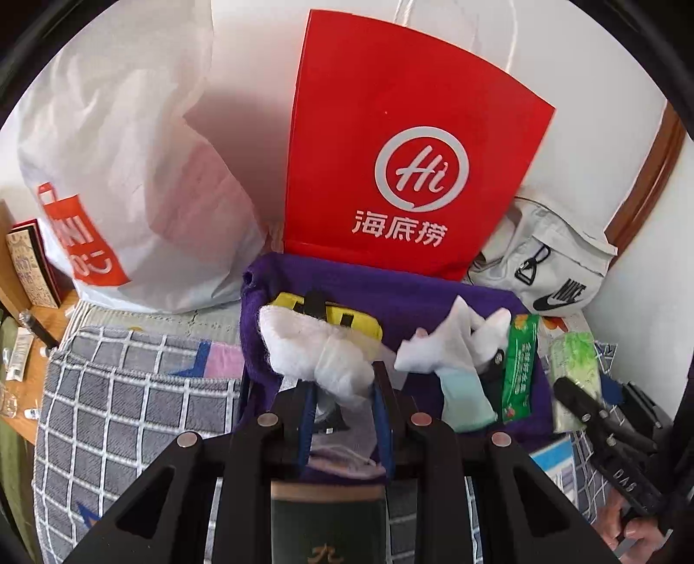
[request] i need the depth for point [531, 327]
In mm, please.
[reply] Roughly 242 millimeters from the viewpoint.
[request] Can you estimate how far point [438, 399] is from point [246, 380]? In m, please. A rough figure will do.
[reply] Best guess: 0.18 meters.
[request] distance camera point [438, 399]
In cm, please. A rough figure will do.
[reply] That's 24 centimeters.
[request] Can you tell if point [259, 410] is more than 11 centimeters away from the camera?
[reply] Yes
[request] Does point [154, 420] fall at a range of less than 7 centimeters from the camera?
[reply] No
